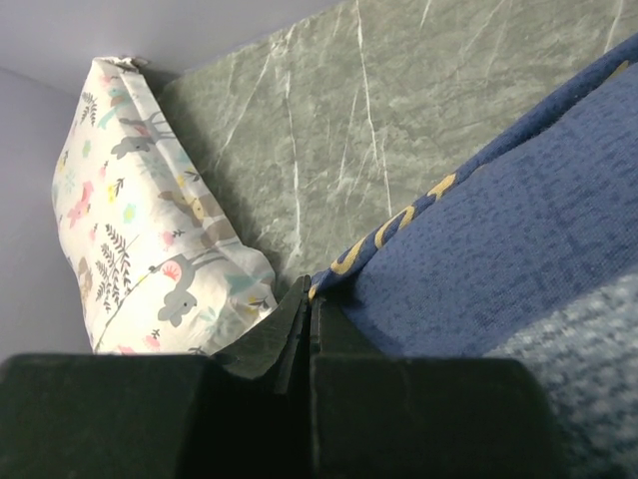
camera-to-floral pillow seen at (141, 221) distance (centimeters) = 42.8
the point at (340, 104) depth estimate (centimeters) = 39.5
distance from camera to the point at (61, 194) (centimeters) = 58.0
viewer distance to the point at (418, 191) (centimeters) = 33.5
real distance the floral pillow seen at (141, 221) to the point at (218, 102) (centimeters) = 19.9
farther object (the point at (474, 52) | the point at (218, 102)) = point at (218, 102)
